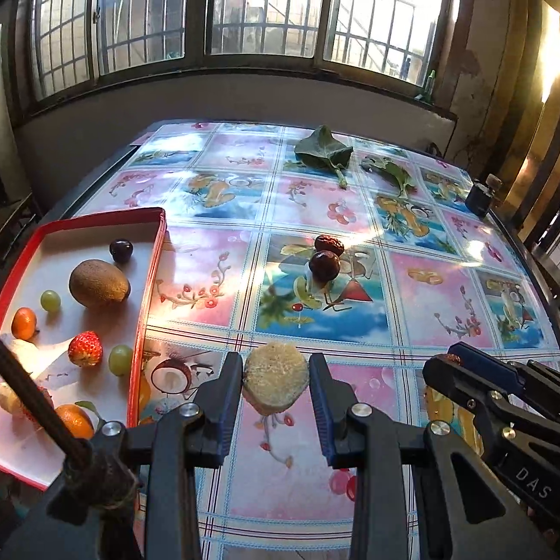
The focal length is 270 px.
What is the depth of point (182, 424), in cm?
6.5
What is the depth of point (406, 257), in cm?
29.0
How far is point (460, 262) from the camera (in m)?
0.298
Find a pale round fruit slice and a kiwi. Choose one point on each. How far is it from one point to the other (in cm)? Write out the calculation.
Pale round fruit slice: pixel (277, 374), depth ≈ 10.6 cm
Kiwi: pixel (97, 284), depth ≈ 18.5 cm
Gap across the image ≈ 15.4 cm
Depth gap = 18.5 − 10.6 = 7.9 cm
Total distance = √(gap across the image² + depth gap²) = √(15.4² + 7.9²) = 17.3 cm
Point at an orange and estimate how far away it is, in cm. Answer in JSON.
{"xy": [73, 417], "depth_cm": 12.2}
